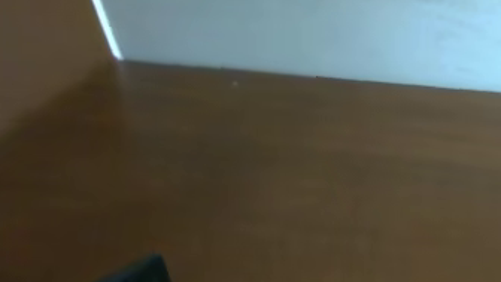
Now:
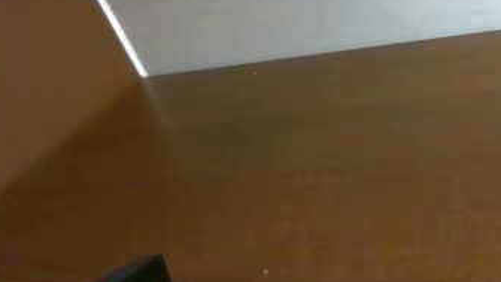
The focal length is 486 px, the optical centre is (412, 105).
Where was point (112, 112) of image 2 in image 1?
[78, 97]
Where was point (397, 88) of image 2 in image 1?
[376, 138]
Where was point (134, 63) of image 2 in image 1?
[110, 42]
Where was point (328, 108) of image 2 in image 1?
[305, 146]
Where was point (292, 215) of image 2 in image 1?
[258, 269]
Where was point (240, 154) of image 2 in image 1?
[211, 182]
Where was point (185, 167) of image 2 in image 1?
[152, 186]
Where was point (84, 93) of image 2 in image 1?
[51, 71]
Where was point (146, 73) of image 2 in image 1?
[121, 56]
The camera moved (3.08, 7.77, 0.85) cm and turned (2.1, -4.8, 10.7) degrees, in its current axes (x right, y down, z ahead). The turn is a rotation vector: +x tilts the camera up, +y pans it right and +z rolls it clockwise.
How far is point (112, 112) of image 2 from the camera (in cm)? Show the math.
Match in image 1: (78, 97)
Lens distortion: small
With the camera's turn undone = (78, 97) rotated by (-2.1, 4.8, -10.7) degrees = (140, 170)
Shift in y = 170 - 112 = 58 px
Pixels from centre = 170 - 105 = 65 px
Depth = (focal length * move down - pixels from centre * move ahead) / shift = (486 * 7.77 - 65 * 0.85) / 58 = (3776.22 - 55.25) / 58 = 3720.97 / 58 = 64.2 cm
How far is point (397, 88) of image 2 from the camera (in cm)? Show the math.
Match in image 1: (376, 138)
Lens distortion: small
With the camera's turn undone = (376, 138) rotated by (-2.1, 4.8, -10.7) degrees = (425, 158)
Shift in y = 158 - 88 = 70 px
Pixels from centre = 158 - 105 = 53 px
Depth = (focal length * move down - pixels from centre * move ahead) / shift = (486 * 7.77 - 53 * 0.85) / 70 = (3776.22 - 45.05) / 70 = 3731.17 / 70 = 53.3 cm
